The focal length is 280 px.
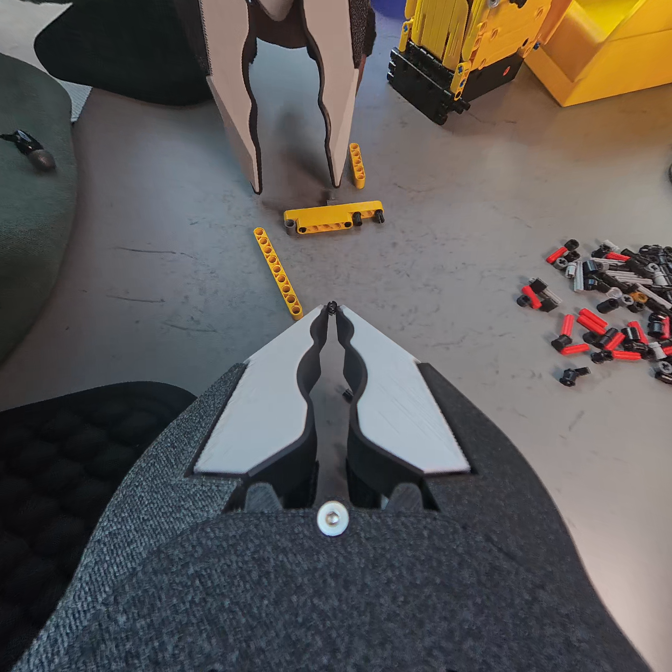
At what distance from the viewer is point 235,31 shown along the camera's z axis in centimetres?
15.2

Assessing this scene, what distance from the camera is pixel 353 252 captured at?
19.7cm

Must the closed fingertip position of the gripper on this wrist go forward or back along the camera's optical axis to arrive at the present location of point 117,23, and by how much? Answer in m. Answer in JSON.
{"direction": "forward", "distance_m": 0.092}

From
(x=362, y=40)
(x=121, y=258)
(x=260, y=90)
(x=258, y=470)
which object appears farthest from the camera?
(x=260, y=90)

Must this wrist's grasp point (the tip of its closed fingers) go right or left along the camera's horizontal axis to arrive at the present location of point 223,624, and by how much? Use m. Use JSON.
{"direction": "left", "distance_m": 0.016}

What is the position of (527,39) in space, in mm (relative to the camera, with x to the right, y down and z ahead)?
(153, -237, 225)

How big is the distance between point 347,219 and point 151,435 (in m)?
0.17

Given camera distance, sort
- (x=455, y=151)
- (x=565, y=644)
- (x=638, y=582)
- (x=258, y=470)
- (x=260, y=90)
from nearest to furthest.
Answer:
(x=565, y=644) → (x=258, y=470) → (x=638, y=582) → (x=455, y=151) → (x=260, y=90)

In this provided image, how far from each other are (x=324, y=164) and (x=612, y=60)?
9.33 inches

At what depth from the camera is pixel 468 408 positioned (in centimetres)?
7.9

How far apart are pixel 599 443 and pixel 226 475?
0.20m

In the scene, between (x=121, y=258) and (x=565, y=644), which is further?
(x=121, y=258)

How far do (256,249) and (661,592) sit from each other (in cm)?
28.4

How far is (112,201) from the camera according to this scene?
0.21 meters

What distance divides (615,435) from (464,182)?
0.20 meters

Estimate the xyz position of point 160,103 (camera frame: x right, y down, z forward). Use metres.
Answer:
(-0.152, -0.201, 0.244)

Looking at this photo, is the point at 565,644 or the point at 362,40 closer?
the point at 565,644

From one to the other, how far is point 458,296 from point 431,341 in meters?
0.04

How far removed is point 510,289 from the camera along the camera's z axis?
0.621 ft

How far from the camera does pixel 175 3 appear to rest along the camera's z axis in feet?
0.47

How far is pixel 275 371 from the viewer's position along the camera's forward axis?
0.09 meters

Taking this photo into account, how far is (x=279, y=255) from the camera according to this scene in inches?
7.66

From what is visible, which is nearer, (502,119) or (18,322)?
(18,322)

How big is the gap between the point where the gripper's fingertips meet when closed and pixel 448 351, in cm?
7.6

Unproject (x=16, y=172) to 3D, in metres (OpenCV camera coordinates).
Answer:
(-0.192, -0.098, 0.170)

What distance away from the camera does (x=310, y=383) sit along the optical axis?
106mm

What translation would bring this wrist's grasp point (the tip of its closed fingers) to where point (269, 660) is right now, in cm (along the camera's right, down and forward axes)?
(-0.9, 5.7, -11.5)
